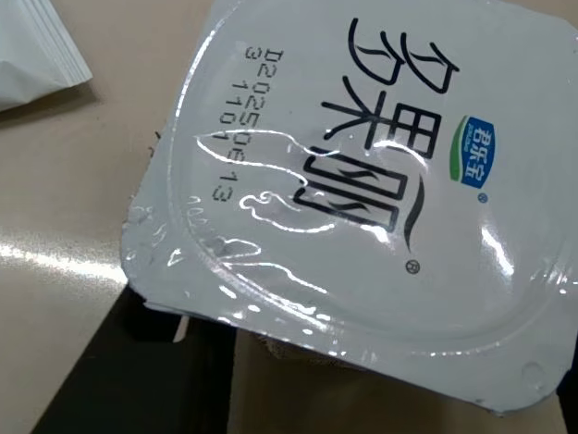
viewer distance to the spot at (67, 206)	14 cm
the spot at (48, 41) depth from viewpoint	15 cm
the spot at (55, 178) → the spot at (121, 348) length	7 cm
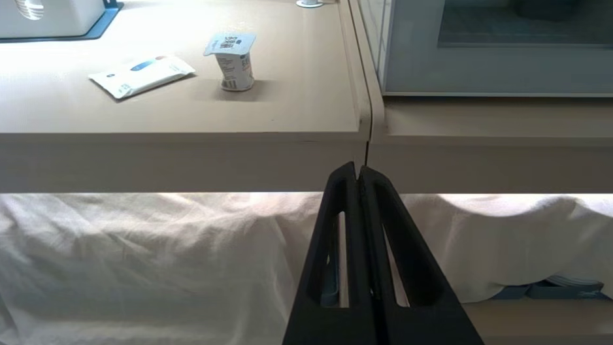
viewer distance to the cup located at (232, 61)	57 cm
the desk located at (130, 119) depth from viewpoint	54 cm
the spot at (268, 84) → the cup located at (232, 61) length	7 cm
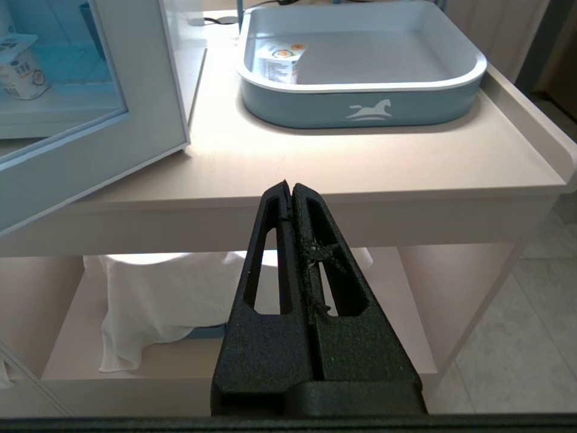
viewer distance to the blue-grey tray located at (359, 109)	51 cm
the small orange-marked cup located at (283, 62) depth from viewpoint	54 cm
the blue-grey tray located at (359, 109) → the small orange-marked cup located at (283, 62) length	13 cm
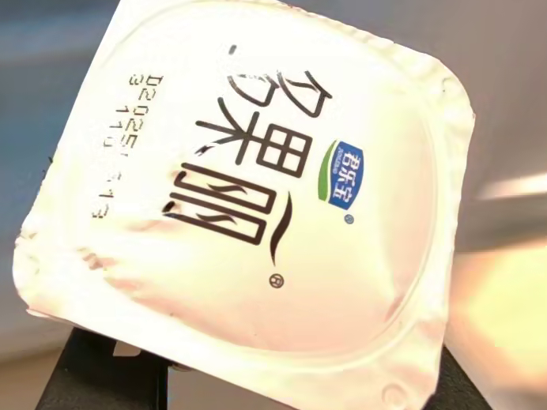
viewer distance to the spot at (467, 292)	45 cm
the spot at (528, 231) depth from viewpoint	49 cm
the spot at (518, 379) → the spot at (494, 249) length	12 cm
